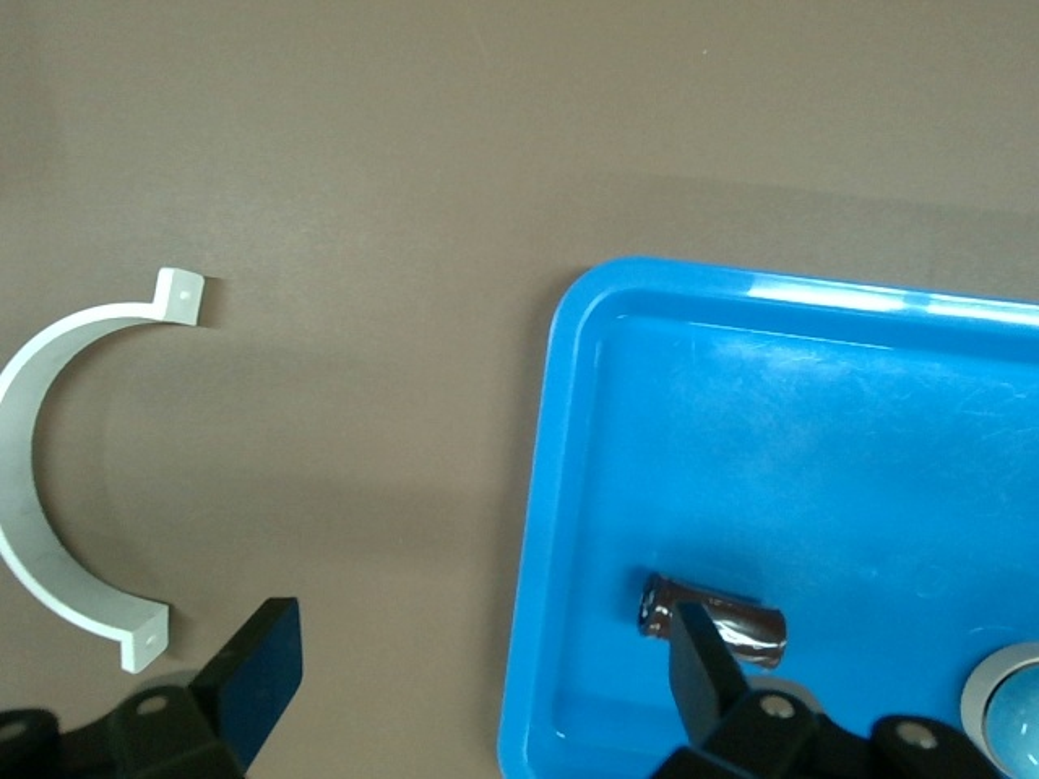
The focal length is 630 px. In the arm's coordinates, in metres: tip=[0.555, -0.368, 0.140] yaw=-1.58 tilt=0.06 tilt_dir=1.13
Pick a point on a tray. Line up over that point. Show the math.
Tray: at (814, 447)
Where the gripper would land: (522, 503)
Offset right in the image ≈ 0.140 m
Offset up in the image ≈ 0.026 m
Image right, in the arm's axes = (cos(yaw), sin(yaw)) = (cos(-1.58), sin(-1.58)) = (-0.009, -1.000)
Image up, in the arm's axes = (-sin(yaw), cos(yaw)) = (1.000, -0.009)
Move = offset right × image right + offset up × image up = 0.140 × (-0.009, -1.000) + 0.026 × (1.000, -0.009) = (0.025, -0.140) m
Goal = tip + move = (0.555, -0.368) + (0.025, -0.140) = (0.580, -0.508) m
Length of the move = √(0.025² + (-0.140)²) = 0.142 m
Lined up already (within 0.02 m)? 0.142 ≥ 0.02, so no
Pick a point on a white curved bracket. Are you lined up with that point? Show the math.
White curved bracket: at (132, 620)
Where the gripper would land: (522, 503)
Offset right in the image ≈ -0.196 m
Offset up in the image ≈ -0.055 m
Image right, in the arm's axes = (cos(yaw), sin(yaw)) = (cos(-1.58), sin(-1.58)) = (-0.009, -1.000)
Image up, in the arm's axes = (-sin(yaw), cos(yaw)) = (1.000, -0.009)
Move = offset right × image right + offset up × image up = -0.196 × (-0.009, -1.000) + (-0.055) × (1.000, -0.009) = (-0.053, 0.196) m
Goal = tip + move = (0.555, -0.368) + (-0.053, 0.196) = (0.502, -0.172) m
Length of the move = √((-0.053)² + 0.196²) = 0.203 m
Lined up (within 0.02 m)? 0.203 ≥ 0.02, so no
